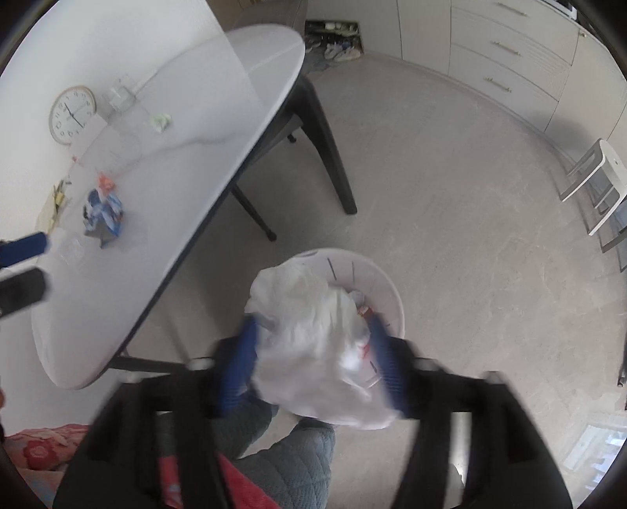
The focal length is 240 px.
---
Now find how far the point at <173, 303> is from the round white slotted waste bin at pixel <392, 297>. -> 108.7 centimetres
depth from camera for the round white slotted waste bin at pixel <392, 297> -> 37.1 centimetres
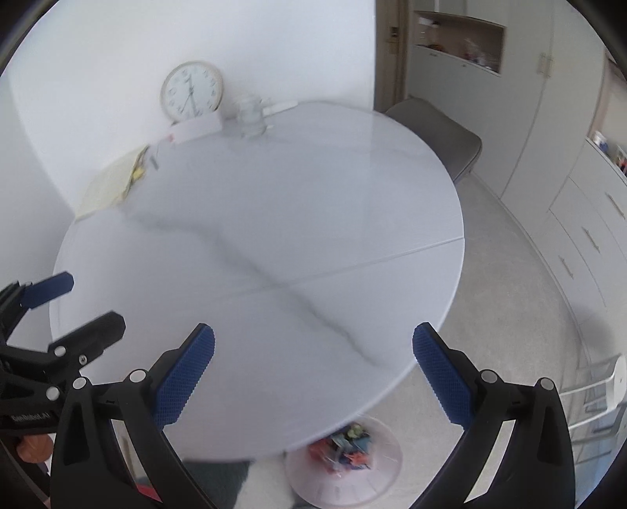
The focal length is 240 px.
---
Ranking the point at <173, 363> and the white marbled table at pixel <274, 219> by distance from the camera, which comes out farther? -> the white marbled table at pixel <274, 219>
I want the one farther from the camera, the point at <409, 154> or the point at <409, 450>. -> the point at <409, 450>
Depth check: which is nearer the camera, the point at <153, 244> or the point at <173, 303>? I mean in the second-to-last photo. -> the point at <153, 244>
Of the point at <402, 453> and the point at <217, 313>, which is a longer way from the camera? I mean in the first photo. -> the point at <217, 313>
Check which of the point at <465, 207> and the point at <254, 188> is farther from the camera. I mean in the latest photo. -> the point at <465, 207>
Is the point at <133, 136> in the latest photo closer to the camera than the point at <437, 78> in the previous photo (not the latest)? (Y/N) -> Y
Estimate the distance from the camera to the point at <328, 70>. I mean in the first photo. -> 144.7 centimetres
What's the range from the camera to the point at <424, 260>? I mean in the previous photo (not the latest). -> 85.6 centimetres
